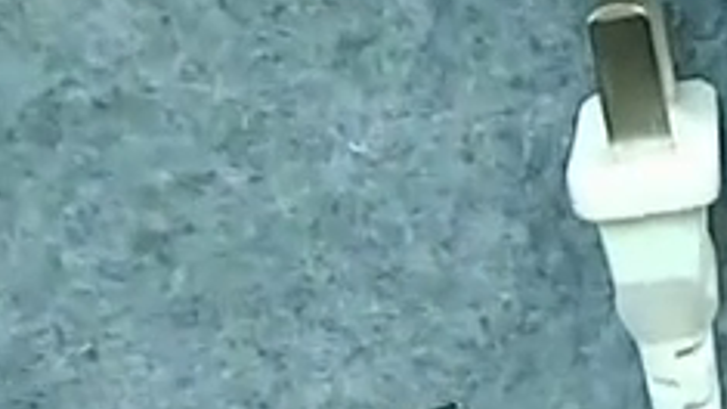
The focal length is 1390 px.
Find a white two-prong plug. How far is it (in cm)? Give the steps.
Position in the image: (645, 178)
Endpoints: (577, 213), (707, 211)
Size in pixels = √((707 - 577)² + (213 - 211)²) = 130 px
Real size ≈ 1.3 cm
Depth = focal length × real size / size in pixels = 1390 × 1.3 / 130 = 13.9 cm
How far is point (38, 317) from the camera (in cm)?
15.8
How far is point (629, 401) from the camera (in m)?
0.160
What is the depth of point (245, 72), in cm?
15.0
